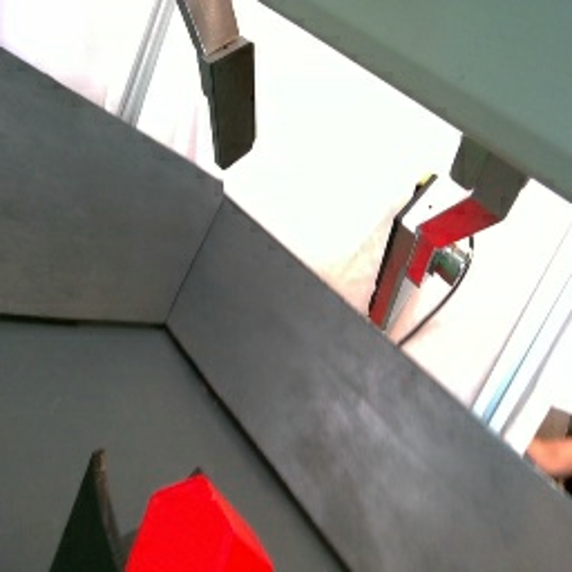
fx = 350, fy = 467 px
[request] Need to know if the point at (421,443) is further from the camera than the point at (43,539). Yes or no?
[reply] yes
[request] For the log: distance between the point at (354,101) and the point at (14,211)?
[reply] 20.9 inches
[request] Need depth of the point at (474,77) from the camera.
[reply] 2.5 inches
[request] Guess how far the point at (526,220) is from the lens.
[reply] 19.0 inches
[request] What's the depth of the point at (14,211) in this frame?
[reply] 13.4 inches
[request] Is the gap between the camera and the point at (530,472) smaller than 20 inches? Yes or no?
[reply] yes
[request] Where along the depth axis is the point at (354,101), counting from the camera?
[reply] 24.9 inches
